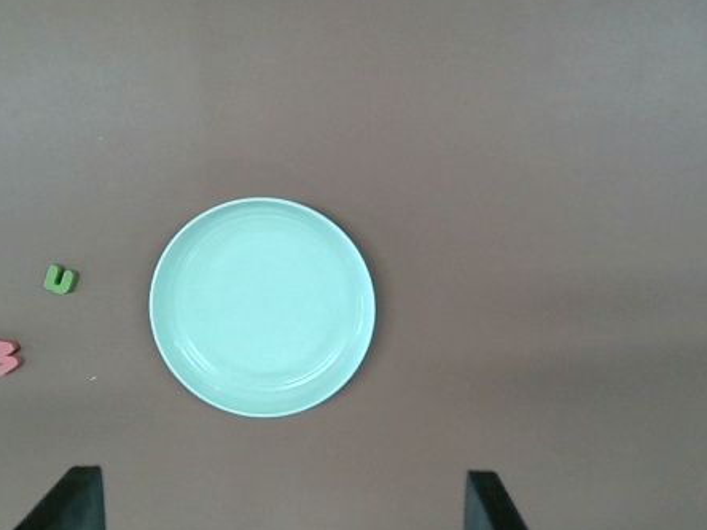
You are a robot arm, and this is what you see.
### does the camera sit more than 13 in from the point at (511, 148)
Yes.

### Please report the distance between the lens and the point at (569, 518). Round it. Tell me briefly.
Maybe 24 in.

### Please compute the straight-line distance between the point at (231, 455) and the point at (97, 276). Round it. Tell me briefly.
Estimated: 8 in.

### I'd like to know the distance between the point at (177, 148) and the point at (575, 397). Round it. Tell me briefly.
It's about 17 in.

